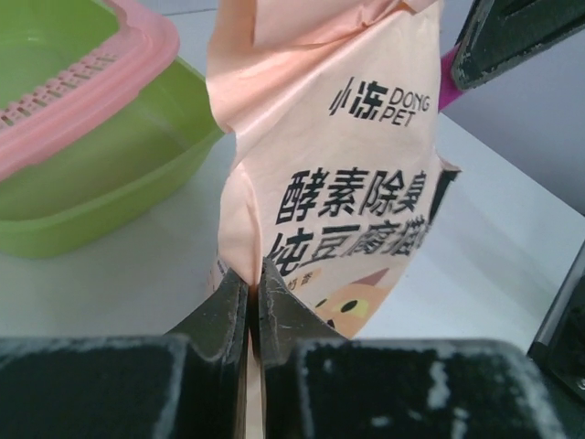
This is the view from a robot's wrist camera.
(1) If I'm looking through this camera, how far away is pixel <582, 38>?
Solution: It's roughly 24.5 in from the lens.
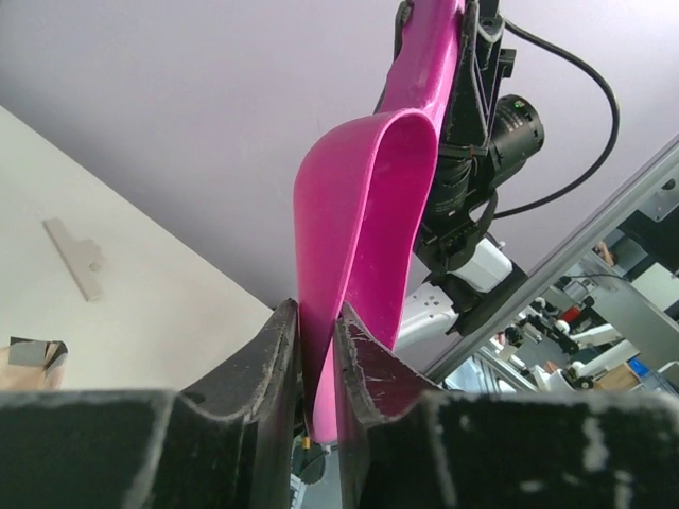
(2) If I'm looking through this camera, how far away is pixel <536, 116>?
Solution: It's roughly 14.4 in from the lens.
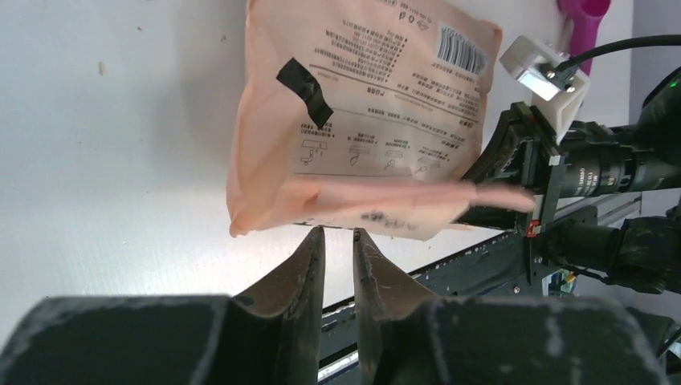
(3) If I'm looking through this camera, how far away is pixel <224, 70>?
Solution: It's roughly 9.4 in from the lens.
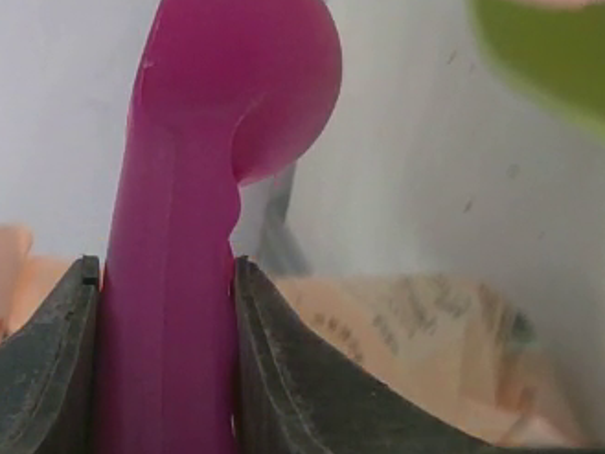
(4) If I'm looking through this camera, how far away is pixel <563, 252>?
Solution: It's roughly 18.2 in from the lens.
